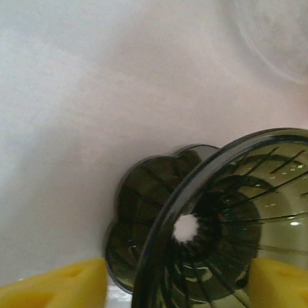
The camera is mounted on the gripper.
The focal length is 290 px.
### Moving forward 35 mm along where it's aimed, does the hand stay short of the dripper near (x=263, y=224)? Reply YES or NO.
YES

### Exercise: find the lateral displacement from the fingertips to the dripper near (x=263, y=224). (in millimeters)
43 mm right, roughly.

